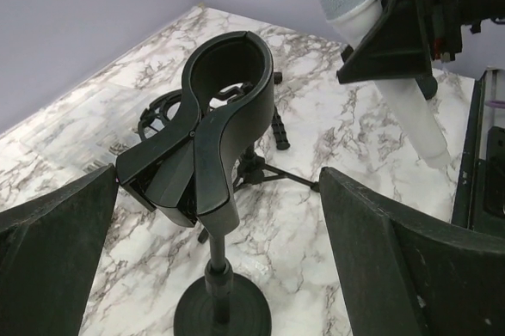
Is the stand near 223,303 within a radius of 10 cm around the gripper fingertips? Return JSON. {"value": false}
